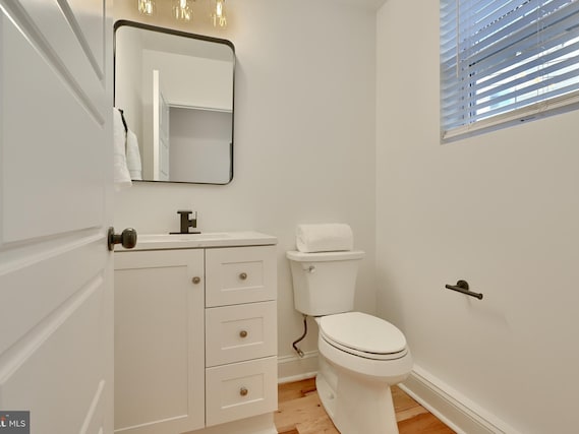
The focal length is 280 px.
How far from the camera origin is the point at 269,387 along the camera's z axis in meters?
1.27

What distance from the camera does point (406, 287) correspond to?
167 centimetres

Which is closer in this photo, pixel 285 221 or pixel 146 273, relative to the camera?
pixel 146 273

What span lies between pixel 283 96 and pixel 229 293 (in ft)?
3.89

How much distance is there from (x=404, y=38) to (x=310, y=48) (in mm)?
550

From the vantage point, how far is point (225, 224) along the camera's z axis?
1.59 metres

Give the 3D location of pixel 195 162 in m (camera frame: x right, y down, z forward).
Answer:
(-0.51, -0.30, 1.53)

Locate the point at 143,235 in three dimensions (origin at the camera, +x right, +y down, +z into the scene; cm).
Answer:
(-73, 9, 140)

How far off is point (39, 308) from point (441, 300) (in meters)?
1.57

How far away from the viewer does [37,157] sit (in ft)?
1.13

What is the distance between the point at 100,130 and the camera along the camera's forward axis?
0.64 meters

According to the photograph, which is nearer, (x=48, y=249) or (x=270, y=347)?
(x=48, y=249)

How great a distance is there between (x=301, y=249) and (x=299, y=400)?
809mm

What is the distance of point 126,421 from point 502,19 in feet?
7.37

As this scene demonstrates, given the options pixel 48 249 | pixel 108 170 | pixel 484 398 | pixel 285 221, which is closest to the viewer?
pixel 48 249

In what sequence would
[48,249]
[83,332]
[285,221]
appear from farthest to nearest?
[285,221] → [83,332] → [48,249]

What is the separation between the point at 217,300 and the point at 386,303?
1.14 metres

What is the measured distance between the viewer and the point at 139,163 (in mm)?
1411

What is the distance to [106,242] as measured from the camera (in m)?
0.69

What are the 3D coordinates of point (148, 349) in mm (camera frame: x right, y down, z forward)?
(-562, 525, 1112)

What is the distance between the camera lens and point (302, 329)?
1.75 meters

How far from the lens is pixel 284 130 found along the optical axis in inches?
67.2

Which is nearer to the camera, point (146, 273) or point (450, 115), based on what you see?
point (146, 273)
